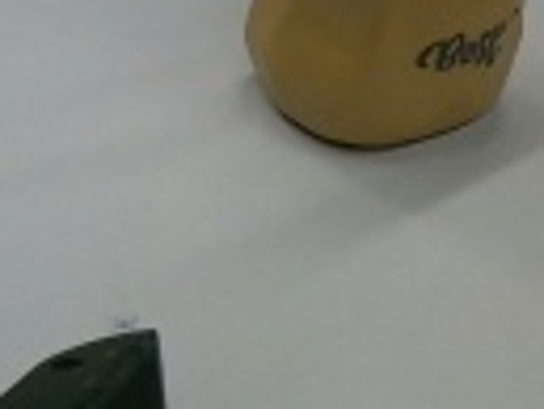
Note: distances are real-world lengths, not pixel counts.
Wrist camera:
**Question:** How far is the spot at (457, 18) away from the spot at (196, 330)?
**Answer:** Roughly 11.3 centimeters.

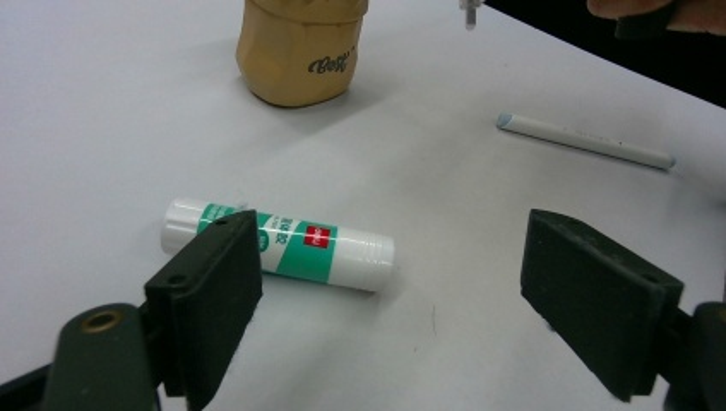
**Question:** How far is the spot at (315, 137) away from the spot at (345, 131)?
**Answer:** Roughly 2.3 centimeters.

